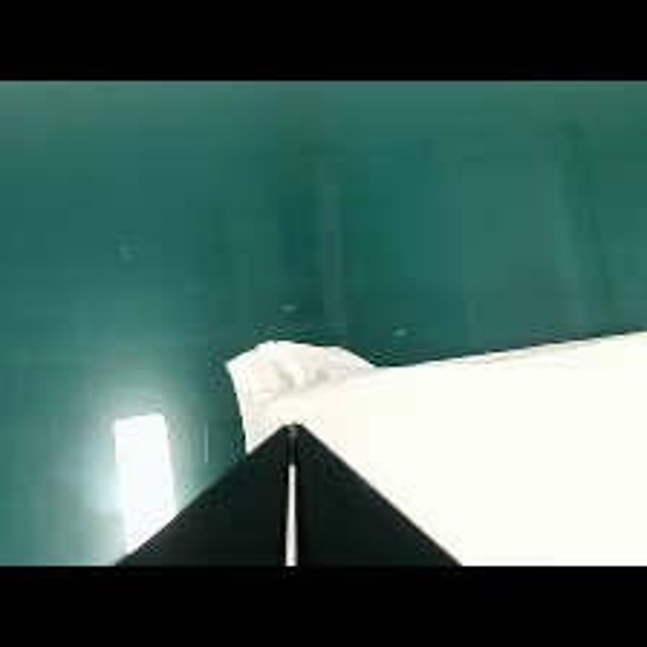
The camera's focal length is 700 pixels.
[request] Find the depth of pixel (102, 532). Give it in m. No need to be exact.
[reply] Its depth is about 0.43 metres.
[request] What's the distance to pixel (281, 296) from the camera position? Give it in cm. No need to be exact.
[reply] 47 centimetres, roughly.
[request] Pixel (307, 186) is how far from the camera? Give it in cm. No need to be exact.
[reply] I'd estimate 49 centimetres.
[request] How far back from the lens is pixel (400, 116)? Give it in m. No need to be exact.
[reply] 0.50 metres or so.
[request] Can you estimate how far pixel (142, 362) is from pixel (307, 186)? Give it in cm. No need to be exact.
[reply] It's about 17 centimetres.
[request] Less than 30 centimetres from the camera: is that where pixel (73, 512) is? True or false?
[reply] False.
